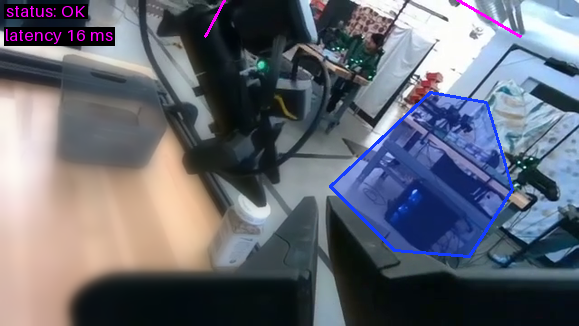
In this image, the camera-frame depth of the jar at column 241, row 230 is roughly 36.7 centimeters.
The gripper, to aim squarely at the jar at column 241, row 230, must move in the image down.
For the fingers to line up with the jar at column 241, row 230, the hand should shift 7.1 centimeters left.
